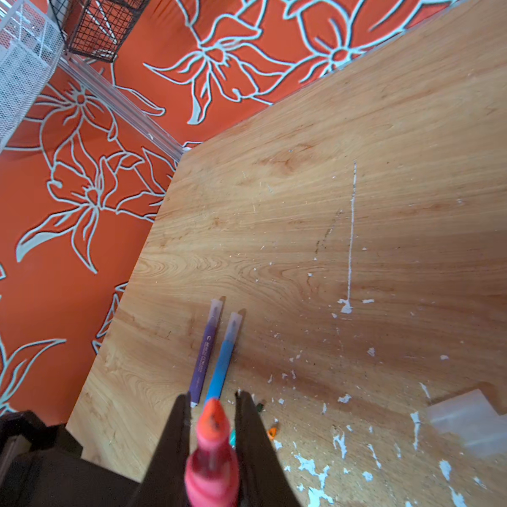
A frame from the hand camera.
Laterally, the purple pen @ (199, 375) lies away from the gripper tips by 1.6 centimeters to the left.
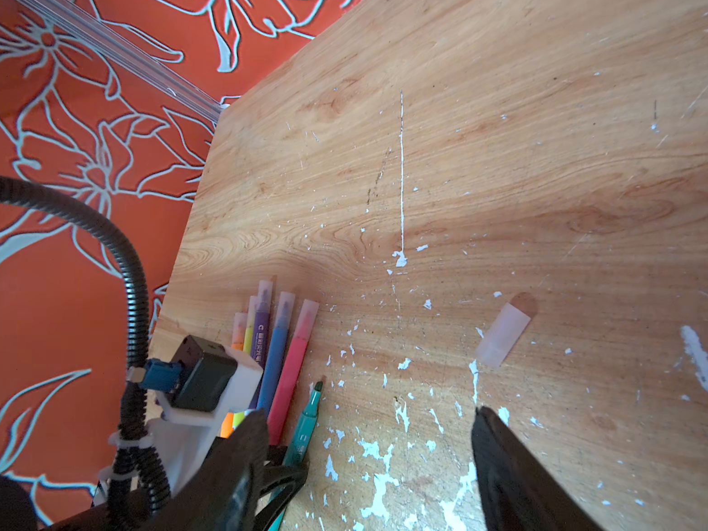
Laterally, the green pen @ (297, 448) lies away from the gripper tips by 5.9 centimeters to the left.
